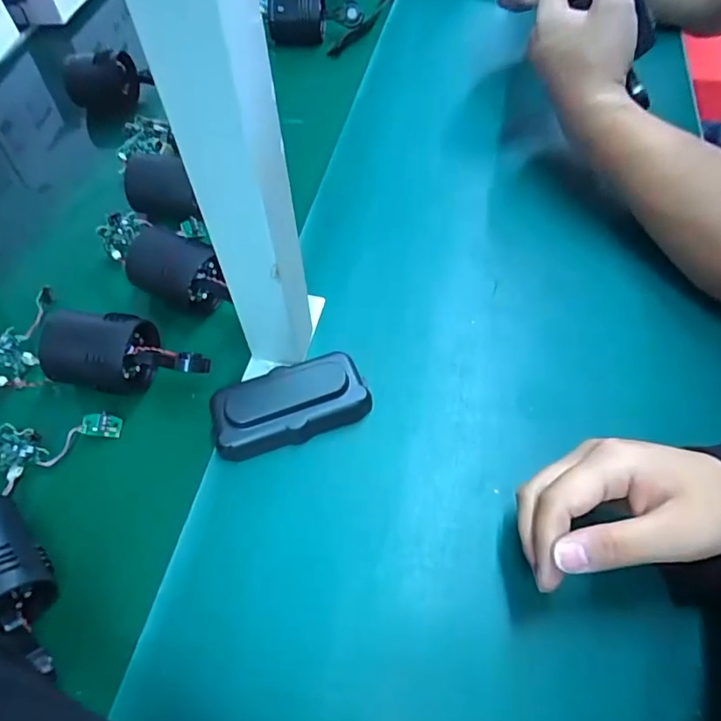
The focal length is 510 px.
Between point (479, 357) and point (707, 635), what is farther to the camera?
point (479, 357)

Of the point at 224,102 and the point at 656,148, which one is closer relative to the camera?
the point at 224,102

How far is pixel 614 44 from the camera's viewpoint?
0.400 meters

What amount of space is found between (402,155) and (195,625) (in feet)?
1.523

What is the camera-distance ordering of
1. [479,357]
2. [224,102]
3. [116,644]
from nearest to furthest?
[224,102] → [116,644] → [479,357]

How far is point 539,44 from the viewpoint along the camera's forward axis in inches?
16.98

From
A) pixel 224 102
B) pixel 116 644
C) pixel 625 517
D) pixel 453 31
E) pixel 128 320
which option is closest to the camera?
pixel 224 102

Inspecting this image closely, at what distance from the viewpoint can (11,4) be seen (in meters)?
0.630

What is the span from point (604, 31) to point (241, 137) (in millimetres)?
336

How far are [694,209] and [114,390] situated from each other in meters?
0.443

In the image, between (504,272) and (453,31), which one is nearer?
(504,272)

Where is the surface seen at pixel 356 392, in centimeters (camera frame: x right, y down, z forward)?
(-0.4, 2.2, 34.8)

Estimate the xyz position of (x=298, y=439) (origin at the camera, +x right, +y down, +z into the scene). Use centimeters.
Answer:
(-4.3, 5.3, 34.4)

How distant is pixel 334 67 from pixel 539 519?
2.074 ft

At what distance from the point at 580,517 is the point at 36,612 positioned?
1.006 ft

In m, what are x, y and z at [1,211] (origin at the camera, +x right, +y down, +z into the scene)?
(-0.467, -0.193, 0.624)

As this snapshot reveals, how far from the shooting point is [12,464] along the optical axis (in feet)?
1.110

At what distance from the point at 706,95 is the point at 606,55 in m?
0.812

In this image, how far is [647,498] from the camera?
25.8cm

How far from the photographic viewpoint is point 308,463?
0.342 metres

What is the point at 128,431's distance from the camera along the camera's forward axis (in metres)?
0.362

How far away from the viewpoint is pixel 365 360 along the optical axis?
39.9cm

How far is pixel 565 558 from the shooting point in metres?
0.250
